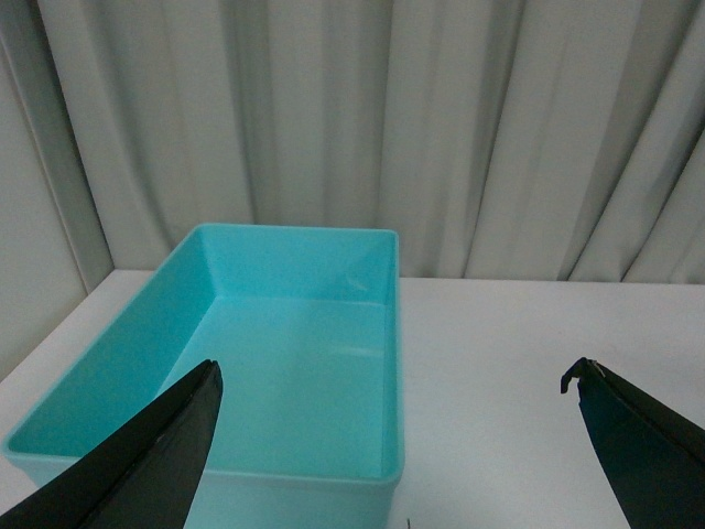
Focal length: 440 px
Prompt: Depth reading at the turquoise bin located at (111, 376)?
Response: It's about 354 mm away.

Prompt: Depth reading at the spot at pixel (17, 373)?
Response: It's about 465 mm away.

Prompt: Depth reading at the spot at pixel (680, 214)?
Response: It's about 541 mm away.

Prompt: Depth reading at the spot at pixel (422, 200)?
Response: It's about 553 mm away.

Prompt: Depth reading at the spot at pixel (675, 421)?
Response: It's about 78 mm away.

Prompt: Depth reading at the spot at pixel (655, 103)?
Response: It's about 471 mm away.

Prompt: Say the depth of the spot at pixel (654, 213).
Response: Close to 552 mm.

